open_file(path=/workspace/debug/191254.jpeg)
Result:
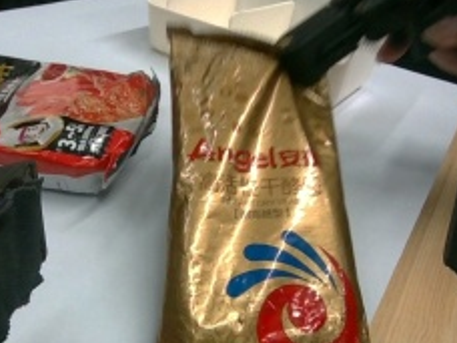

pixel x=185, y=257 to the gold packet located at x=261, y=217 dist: 38 mm.
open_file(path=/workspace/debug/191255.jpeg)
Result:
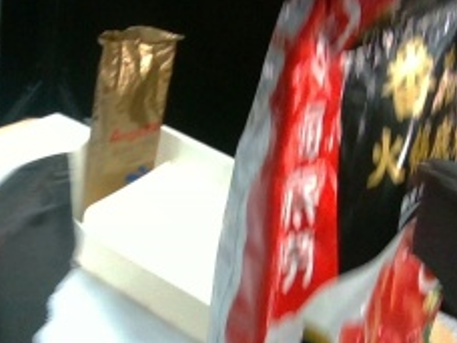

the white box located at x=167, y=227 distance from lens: 430 mm.
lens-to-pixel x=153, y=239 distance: 409 mm.
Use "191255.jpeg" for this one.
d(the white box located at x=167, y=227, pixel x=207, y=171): 68 mm.
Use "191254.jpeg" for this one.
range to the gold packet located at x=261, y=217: 195 mm.
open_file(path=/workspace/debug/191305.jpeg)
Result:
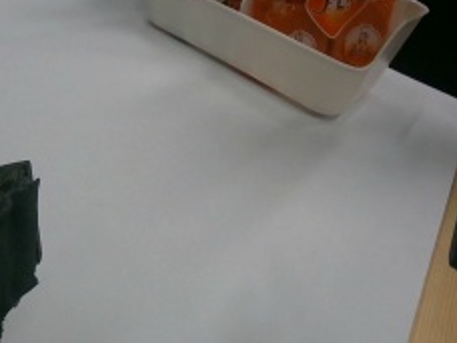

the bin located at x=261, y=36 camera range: 355 mm.
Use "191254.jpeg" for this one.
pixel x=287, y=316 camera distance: 177 mm.
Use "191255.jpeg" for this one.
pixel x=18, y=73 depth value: 1402 mm.
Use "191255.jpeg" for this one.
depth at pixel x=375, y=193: 146 mm.
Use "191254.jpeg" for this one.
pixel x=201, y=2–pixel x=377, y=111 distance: 217 mm.
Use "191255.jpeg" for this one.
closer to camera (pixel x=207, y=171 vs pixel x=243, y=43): Pixel x=207, y=171.
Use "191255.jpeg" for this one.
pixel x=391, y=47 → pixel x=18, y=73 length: 1498 mm.
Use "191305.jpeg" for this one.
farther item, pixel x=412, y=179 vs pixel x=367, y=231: Pixel x=412, y=179.
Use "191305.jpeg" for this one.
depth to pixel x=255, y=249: 229 mm.
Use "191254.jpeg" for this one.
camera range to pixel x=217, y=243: 187 mm.
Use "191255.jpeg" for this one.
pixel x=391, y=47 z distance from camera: 135 mm.
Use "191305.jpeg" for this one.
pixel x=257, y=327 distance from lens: 193 mm.
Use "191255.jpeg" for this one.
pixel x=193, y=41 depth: 1092 mm.
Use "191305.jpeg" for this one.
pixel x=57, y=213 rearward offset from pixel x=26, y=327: 46 mm.
